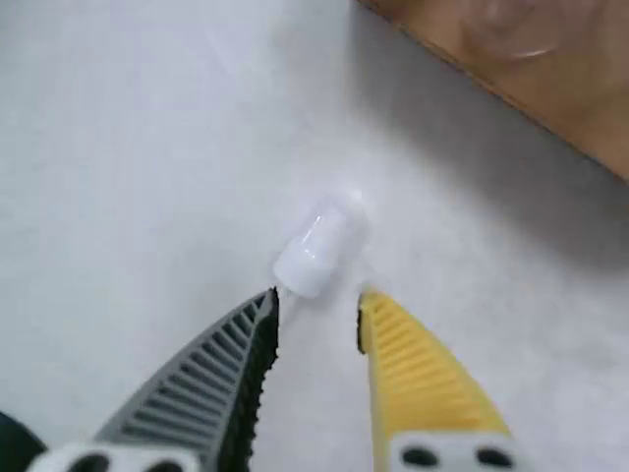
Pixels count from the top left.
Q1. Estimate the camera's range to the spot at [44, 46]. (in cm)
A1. 33.5 cm.

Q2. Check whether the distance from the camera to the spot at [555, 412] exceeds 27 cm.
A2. No.

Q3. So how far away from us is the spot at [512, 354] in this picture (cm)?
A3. 19.4 cm.

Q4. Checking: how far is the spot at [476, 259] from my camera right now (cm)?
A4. 19.3 cm.

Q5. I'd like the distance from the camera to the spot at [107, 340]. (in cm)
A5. 34.1 cm.

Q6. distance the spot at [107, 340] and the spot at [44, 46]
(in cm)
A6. 22.7 cm.

